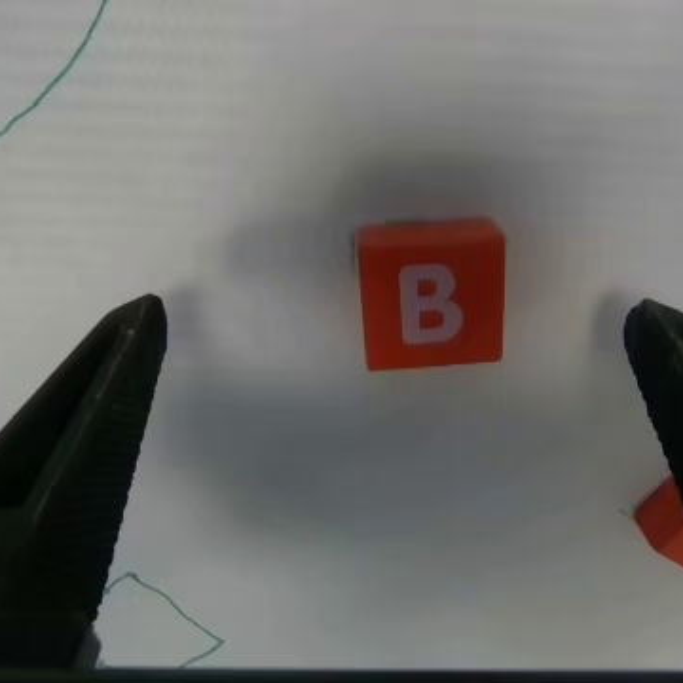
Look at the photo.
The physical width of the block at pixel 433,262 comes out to 1.2 inches.
